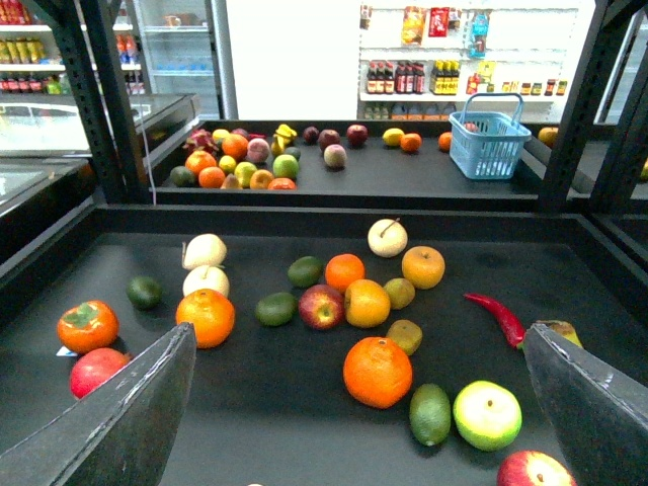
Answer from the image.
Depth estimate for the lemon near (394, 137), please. around 157.9 cm
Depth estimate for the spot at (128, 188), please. around 101.6 cm
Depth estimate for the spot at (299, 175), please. around 132.5 cm
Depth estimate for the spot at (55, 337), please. around 70.2 cm
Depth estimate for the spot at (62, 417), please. around 6.6 cm
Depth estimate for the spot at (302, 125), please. around 169.0 cm
